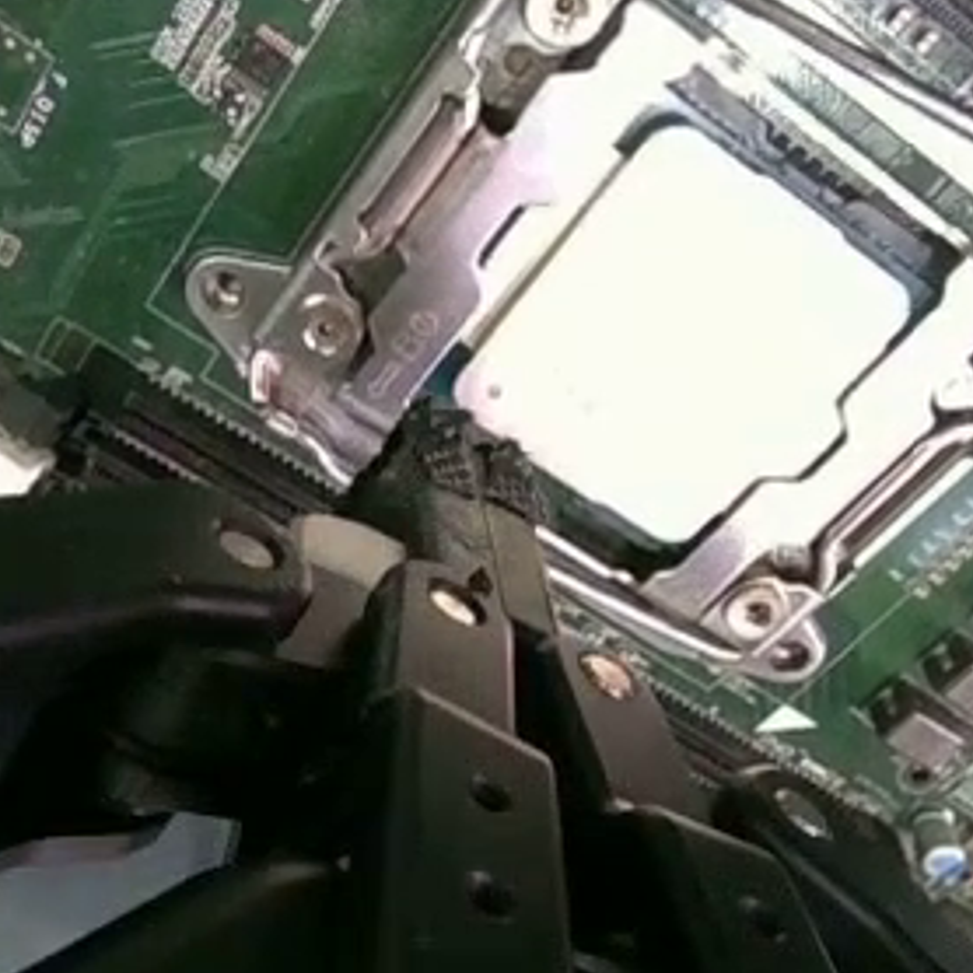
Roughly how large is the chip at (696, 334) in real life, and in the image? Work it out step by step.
Real size ~ 4.3 cm
Edge pixels: (578, 493), (797, 201)
Apparent size = sqrt((797 - 578)**2 + (493 - 201)**2) = 365 px
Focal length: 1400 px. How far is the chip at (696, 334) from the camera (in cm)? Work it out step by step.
Distance = focal length * real size / apparent size = 1400 * 4.3 / 365 = 16.5 cm
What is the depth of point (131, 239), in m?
0.17
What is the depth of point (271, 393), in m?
0.17
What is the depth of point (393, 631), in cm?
11.3
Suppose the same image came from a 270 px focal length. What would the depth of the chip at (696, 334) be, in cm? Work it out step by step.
Distance = focal length * real size / apparent size = 270 * 4.3 / 365 = 3.2 cm
